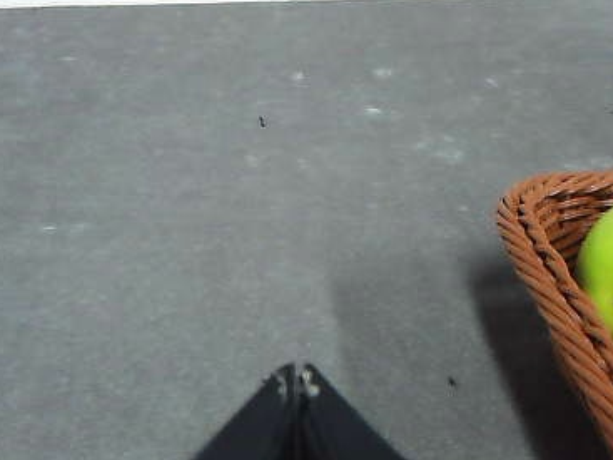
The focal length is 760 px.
**Please tell me the depth of point column 81, row 0 as seen from the camera. Give it in mm. Digits only.**
729

**is point column 254, row 127 behind point column 475, row 57 depth-wise
Return a boolean.**
false

**How far away from the viewer does point column 503, row 189 sit? Give it in mm. Digits only.**
427

**What distance is there between point column 102, row 358 and point column 101, row 303? Give it in mm. Digits only.**
38

**What's the depth to point column 102, row 358? Give it in mm. Digits only.**
310

